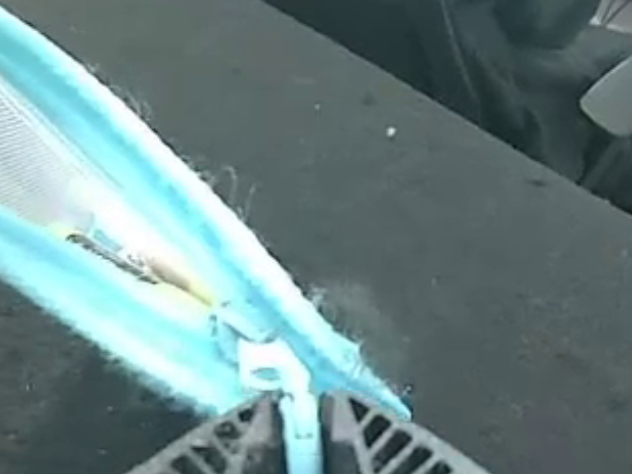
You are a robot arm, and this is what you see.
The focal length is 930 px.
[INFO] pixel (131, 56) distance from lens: 47.4 centimetres
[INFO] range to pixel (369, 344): 35.5 centimetres
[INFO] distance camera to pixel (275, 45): 50.5 centimetres
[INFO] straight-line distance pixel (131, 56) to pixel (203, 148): 7.9 centimetres
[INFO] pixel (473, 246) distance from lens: 40.9 centimetres
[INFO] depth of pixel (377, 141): 45.5 centimetres
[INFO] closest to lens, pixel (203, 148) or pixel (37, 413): pixel (37, 413)
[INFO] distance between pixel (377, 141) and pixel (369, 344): 13.4 centimetres
